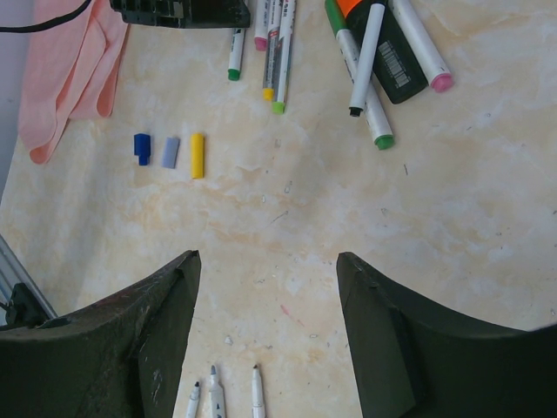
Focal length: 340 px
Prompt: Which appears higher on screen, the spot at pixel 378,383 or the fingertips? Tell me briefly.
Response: In the image, the fingertips appear higher than the spot at pixel 378,383.

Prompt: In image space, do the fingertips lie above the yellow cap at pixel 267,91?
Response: Nope.

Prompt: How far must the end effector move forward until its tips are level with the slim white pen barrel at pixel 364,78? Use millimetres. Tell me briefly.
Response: I'd say 129 millimeters.

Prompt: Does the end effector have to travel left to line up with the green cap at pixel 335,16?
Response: Nope

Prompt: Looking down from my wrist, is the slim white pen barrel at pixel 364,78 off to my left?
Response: Nope

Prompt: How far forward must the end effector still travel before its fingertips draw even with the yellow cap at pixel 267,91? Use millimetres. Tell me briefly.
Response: Estimated 174 millimeters.

